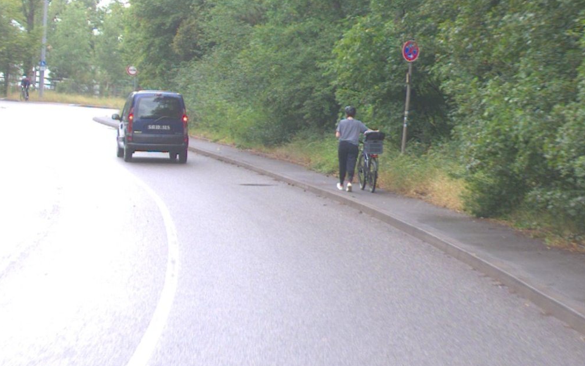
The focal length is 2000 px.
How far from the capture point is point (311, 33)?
5111cm

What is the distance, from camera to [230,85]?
72.8 metres

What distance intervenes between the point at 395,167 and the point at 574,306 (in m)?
20.9

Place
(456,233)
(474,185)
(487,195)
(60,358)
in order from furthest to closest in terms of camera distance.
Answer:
(474,185), (487,195), (456,233), (60,358)

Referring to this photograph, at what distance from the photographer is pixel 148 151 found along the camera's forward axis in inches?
2009

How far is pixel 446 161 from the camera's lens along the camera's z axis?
3709 cm

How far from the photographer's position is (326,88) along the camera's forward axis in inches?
1973

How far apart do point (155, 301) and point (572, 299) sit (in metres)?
3.54

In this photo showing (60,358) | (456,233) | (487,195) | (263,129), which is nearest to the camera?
(60,358)

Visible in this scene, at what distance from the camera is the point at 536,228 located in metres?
25.5

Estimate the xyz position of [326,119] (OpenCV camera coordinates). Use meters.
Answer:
(0.97, -1.77, 56.55)

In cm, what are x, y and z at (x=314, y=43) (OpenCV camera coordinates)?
(55, -352, 5067)

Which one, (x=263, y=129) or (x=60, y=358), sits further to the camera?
(x=263, y=129)

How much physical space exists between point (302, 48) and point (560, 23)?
27.1m

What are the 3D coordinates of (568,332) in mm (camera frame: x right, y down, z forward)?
(2043, 1099, 14768)

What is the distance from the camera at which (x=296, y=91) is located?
53.0 meters

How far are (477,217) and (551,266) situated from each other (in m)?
7.99

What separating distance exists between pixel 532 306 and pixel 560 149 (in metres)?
6.55

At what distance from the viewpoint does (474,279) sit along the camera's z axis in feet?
63.1

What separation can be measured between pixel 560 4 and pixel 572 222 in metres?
2.71

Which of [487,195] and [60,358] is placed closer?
[60,358]

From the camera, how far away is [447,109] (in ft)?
139

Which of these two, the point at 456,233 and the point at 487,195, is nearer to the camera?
the point at 456,233
